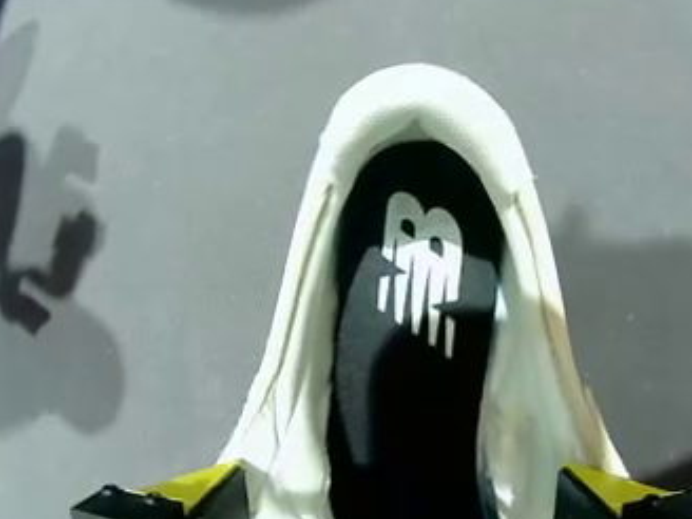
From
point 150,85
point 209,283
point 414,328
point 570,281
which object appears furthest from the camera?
point 150,85

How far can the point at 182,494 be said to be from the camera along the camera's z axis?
0.080 m

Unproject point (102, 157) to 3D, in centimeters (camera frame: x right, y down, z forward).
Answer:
(-15.8, -6.8, 25.1)

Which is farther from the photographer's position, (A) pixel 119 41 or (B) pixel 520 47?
(A) pixel 119 41

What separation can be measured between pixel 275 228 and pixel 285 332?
0.352 feet

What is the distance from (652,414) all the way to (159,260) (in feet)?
0.897

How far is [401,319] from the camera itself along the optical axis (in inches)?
6.48

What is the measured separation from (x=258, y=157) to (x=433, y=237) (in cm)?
11.2

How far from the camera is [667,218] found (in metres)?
0.186

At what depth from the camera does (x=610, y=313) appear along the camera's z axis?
18.6cm

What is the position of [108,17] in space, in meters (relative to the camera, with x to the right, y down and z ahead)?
(-0.189, -0.187, 0.272)

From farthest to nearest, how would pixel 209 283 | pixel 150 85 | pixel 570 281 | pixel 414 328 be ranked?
pixel 150 85 → pixel 209 283 → pixel 570 281 → pixel 414 328

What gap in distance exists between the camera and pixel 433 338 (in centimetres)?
16.2

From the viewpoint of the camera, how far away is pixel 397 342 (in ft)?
0.538

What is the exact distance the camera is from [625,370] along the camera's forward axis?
181 millimetres

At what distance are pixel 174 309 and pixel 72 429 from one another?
11.6 centimetres

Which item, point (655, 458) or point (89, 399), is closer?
point (655, 458)

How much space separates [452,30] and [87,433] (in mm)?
318

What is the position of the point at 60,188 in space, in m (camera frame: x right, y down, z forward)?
(-0.196, -0.053, 0.256)

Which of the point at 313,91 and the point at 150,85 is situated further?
the point at 150,85

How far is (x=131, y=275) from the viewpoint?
0.773 ft

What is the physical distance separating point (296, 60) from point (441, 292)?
157 millimetres

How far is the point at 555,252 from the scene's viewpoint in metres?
0.195
